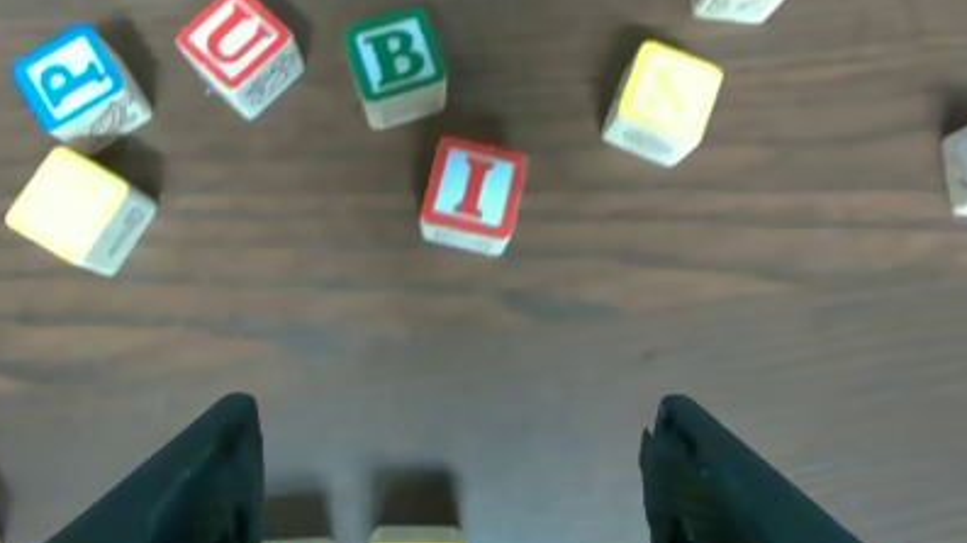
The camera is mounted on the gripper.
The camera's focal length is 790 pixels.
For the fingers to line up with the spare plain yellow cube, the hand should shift 2.9 inches to the right.
